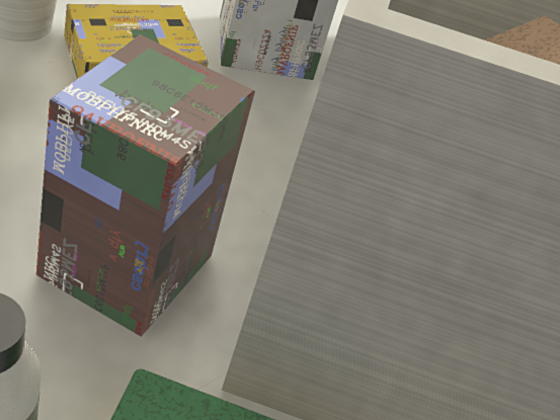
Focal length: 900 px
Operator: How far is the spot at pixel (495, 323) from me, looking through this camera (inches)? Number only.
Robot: 15.0
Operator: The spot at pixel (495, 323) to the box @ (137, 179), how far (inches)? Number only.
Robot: 6.6
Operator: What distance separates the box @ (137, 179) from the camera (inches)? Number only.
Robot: 15.8
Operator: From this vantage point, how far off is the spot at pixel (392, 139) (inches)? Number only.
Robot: 13.2
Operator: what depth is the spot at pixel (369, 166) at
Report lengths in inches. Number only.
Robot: 13.6
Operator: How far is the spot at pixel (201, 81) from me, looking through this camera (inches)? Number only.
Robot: 17.1
